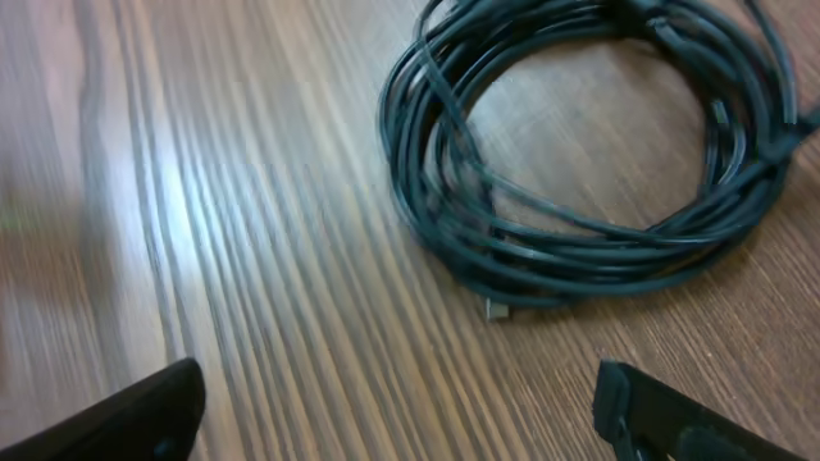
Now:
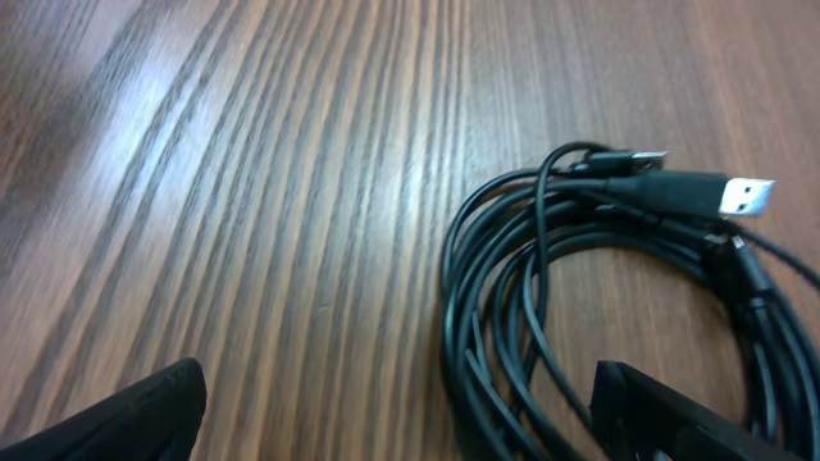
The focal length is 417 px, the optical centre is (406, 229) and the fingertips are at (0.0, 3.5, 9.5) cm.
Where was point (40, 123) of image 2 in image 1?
[77, 242]
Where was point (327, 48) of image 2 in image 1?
[218, 57]
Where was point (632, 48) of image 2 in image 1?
out of view
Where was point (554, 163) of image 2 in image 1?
[428, 27]
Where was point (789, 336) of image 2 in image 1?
[708, 26]
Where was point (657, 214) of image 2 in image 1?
[535, 5]
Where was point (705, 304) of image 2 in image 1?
[629, 51]
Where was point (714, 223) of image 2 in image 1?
out of view
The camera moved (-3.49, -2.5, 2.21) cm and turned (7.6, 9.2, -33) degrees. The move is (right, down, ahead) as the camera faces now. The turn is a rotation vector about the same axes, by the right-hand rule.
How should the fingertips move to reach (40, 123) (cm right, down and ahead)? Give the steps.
Match in image 1: (77, 242)
Lens distortion: small
Without the rotation = (77, 242) rotated by (-7.6, -9.2, 33) degrees = (2, 74)
Disparity in y = 74 - 123 = -49 px
Pixels from centre = 74 - 229 = -155 px
Depth = (focal length * move down - pixels from centre * move ahead) / disparity = (417 * (-2.5) - (-155) * 2.21) / (-49) = (-1042.5 - (-342.55)) / (-49) = -699.95 / (-49) = 14.3 cm
Right of the camera ~ -12.7 cm
Down from the camera ~ -3.7 cm
From the fingertips = (right, down, depth) - fingertips = (-12.7, -3.7, 14.3) - (0.0, 3.5, 9.5) = (-12.7, -7.2, 4.8) cm
Between the fingers? no
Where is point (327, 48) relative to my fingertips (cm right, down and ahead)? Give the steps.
Match in image 1: (218, 57)
Lens distortion: small
Without the rotation = (218, 57) rotated by (-7.6, -9.2, 33) degrees = (263, 15)
Disparity in x = 263 - 327 = -64 px
Pixels from centre = 263 - 406 = -143 px
Depth = (focal length * move right - pixels from centre * move ahead) / disparity = (417 * (-3.49) - (-143) * 2.21) / (-64) = (-1455.33 - (-316.03)) / (-64) = -1139.3 / (-64) = 17.8 cm
Right of the camera = (x - centre x) * depth / focal length = (327 - 406) * 17.8 / 417 = -3.4 cm
Down from the camera = (y - centre y) * depth / focal length = (48 - 229) * 17.8 / 417 = -7.7 cm
From the fingertips = (right, down, depth) - fingertips = (-3.4, -7.7, 17.8) - (0.0, 3.5, 9.5) = (-3.4, -11.2, 8.3) cm
Between the fingers? no
